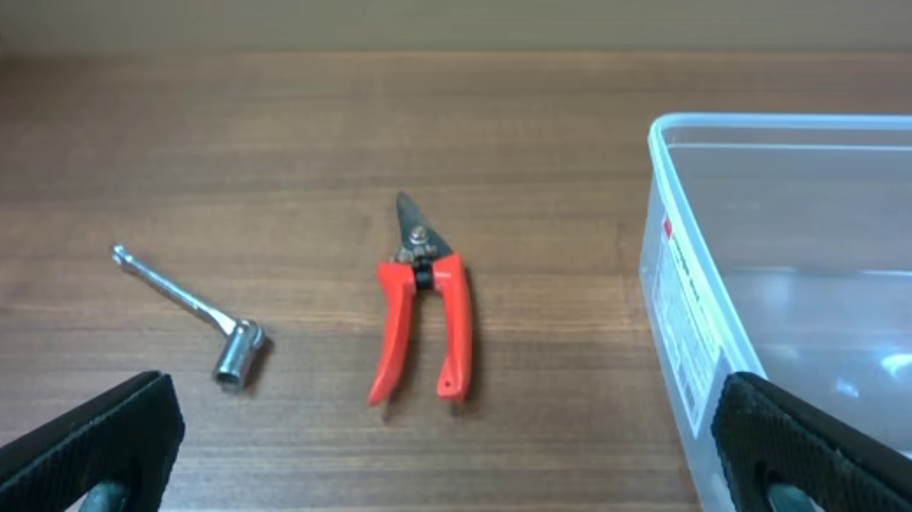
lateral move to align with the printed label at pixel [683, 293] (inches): 3.5 right
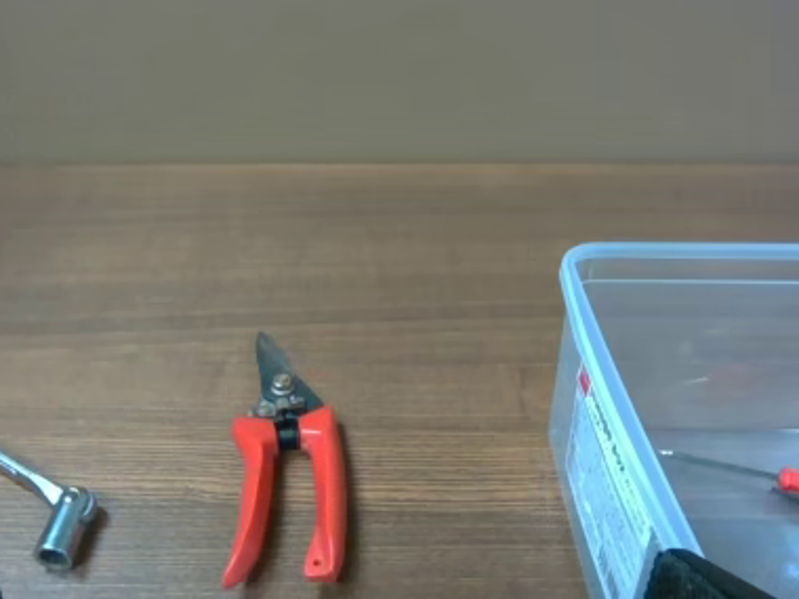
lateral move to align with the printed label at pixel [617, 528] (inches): 3.5 right
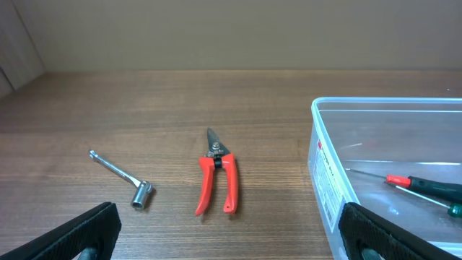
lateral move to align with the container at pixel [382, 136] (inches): 7.9 right
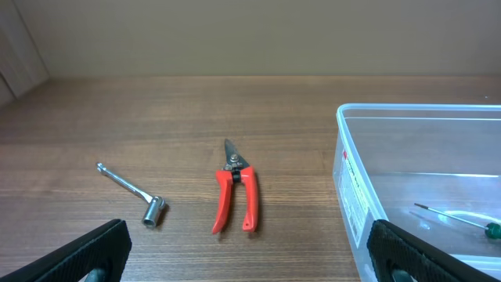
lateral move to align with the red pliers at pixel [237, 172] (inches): 0.7 left
